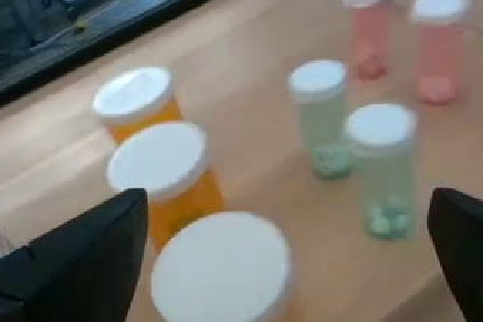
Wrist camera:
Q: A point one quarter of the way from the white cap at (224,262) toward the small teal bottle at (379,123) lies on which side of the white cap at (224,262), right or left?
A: Right
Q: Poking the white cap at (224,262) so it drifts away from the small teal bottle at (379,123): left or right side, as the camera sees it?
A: Right
